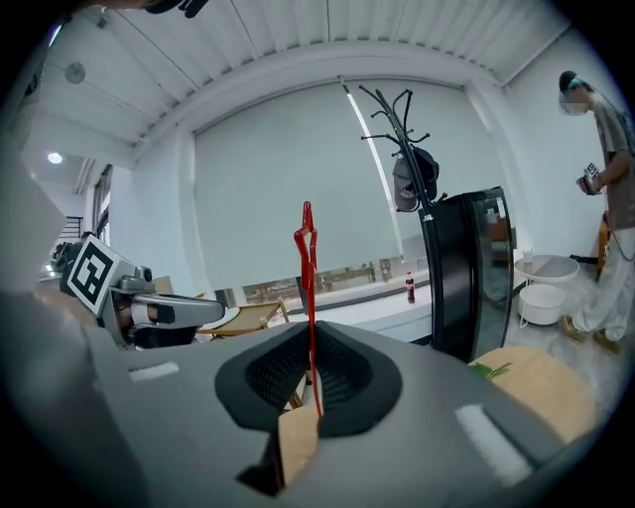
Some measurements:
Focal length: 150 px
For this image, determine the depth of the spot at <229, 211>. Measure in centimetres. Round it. Approx. 124 centimetres.
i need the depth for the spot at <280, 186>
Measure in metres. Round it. Approx. 1.17 metres.
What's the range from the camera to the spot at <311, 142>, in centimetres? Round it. Approx. 113 centimetres.
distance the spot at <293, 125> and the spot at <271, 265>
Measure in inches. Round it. Approx. 50 inches.
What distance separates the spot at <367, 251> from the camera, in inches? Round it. Approx. 44 inches.
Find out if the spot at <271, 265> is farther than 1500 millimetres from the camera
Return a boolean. False
